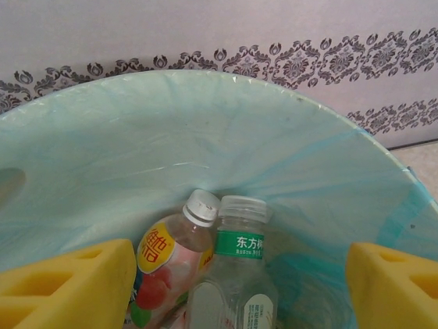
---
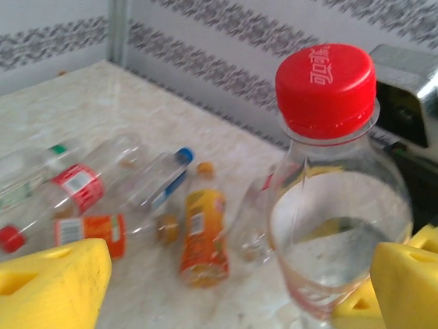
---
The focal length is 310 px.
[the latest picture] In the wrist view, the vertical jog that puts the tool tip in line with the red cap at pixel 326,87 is 48 millimeters up.
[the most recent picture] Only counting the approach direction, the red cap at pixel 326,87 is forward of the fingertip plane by 17 millimeters.
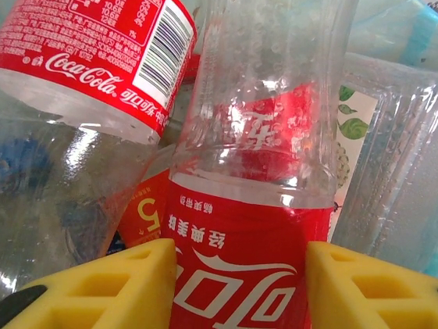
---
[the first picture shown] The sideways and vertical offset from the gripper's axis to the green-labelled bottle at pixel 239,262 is 0 millimeters left and 116 millimeters down.
